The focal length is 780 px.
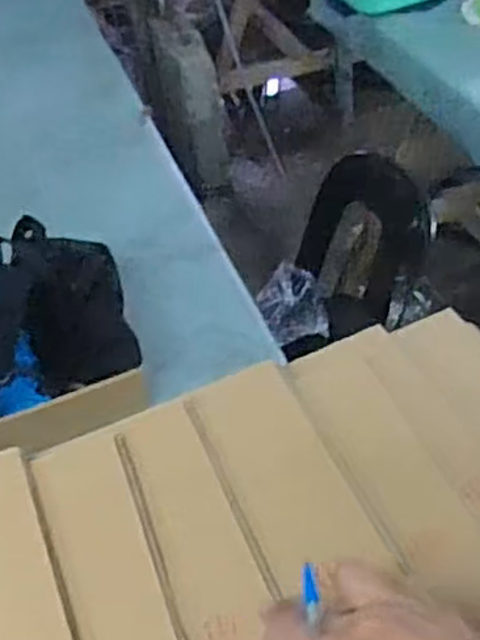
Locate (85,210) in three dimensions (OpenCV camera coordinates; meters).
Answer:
(-0.274, -0.194, 1.462)

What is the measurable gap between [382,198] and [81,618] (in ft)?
3.869

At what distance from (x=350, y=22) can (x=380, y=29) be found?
16.1cm

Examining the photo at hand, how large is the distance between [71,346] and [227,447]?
0.569 meters

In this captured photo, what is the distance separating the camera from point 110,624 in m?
0.455

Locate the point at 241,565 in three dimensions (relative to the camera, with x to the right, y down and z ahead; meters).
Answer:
(0.001, 0.155, 0.483)

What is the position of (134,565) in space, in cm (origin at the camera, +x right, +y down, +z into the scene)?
(-6.6, 15.3, 48.3)

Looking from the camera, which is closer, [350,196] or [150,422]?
[150,422]

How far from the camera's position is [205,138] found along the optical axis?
2.925m

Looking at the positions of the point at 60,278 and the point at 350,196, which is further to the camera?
the point at 350,196

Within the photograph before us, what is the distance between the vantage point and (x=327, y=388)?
1.940 feet

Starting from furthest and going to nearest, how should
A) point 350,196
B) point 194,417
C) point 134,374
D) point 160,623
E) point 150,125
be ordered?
point 150,125 → point 350,196 → point 134,374 → point 194,417 → point 160,623

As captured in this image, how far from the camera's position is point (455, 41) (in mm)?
1549

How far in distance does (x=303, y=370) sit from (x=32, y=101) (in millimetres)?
1491

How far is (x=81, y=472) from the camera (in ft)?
1.768

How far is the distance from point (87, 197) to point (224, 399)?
0.987 metres

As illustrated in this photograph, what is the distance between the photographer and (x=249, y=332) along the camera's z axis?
1.154 m

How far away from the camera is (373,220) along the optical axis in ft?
4.968

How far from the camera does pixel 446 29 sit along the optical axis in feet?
5.183

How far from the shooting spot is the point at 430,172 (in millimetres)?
2465

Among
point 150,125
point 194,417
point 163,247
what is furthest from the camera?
point 150,125

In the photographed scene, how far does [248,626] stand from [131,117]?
1435mm
